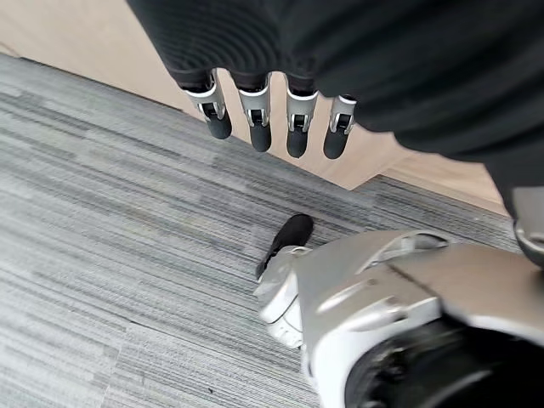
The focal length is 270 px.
Does the surface at <348, 246> sit beyond the 5 inches mark from the camera?
Answer:
Yes.
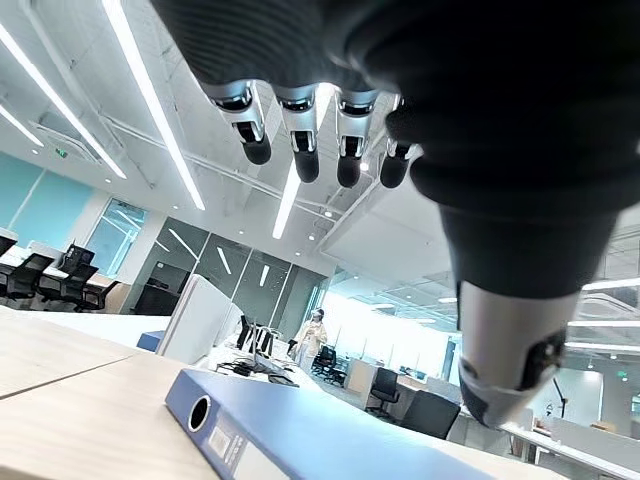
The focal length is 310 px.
Does the surface at <412, 116> sit beyond the 1 inch mark from the camera?
Answer:
Yes.
